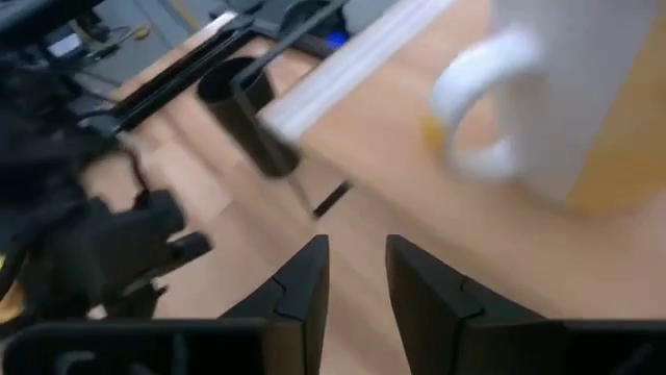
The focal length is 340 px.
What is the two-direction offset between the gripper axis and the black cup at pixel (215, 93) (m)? The gripper should go 0.136 m left and 0.026 m up.
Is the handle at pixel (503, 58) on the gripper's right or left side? Right!
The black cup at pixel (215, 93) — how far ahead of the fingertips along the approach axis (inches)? 11.2 in.
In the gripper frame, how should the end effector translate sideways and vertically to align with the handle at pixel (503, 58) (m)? The alignment correction needed for the handle at pixel (503, 58) in the gripper frame is 0.040 m right and 0.057 m up.
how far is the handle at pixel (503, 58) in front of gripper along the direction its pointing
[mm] I'd say 9 mm.
